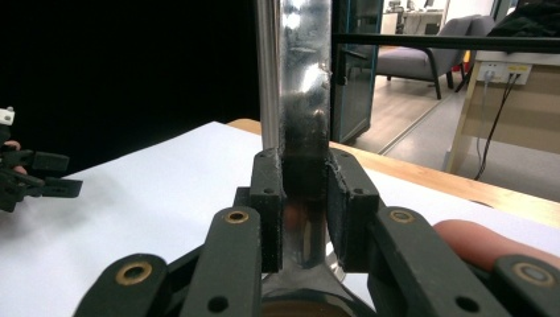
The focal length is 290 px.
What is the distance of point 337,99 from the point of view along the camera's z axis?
5.518ft

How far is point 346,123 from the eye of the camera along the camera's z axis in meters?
1.924

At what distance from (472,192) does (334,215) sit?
17.24 inches

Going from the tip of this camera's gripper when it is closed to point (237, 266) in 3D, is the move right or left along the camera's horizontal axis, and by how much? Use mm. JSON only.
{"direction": "left", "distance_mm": 17}

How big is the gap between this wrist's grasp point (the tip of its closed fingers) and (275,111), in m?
0.132

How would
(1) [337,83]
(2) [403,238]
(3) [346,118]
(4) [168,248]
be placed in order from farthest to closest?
(3) [346,118], (1) [337,83], (4) [168,248], (2) [403,238]

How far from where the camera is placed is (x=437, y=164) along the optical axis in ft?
5.855

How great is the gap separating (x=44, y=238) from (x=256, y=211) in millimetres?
407

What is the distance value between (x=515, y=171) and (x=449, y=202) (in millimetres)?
1782

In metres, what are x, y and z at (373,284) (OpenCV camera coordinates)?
(0.025, 0.033, 0.075)

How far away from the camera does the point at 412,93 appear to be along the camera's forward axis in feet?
10.885

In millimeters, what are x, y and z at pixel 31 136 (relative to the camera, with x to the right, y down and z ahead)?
(-668, -58, 766)

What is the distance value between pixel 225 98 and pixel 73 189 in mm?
988

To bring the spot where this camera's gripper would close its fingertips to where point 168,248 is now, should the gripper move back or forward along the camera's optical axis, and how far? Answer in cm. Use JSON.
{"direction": "forward", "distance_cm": 21.5}

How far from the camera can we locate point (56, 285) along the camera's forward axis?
0.938 ft

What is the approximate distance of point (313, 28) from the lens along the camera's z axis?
9.4cm

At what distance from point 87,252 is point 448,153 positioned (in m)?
1.704

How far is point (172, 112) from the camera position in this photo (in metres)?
1.098

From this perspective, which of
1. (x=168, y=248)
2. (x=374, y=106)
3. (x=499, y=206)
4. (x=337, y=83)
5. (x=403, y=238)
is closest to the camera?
(x=403, y=238)

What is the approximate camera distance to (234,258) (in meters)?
0.058

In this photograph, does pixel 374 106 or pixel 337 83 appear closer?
pixel 337 83

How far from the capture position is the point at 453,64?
2.916m

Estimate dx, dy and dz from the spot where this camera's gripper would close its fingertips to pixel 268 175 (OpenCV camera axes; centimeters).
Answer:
(-1.2, -0.1, -2.5)

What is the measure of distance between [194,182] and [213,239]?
1.336 feet

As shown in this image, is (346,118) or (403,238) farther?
(346,118)

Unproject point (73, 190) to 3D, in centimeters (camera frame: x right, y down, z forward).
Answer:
(-26.7, 4.2, 36.9)

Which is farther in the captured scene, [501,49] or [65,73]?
[501,49]
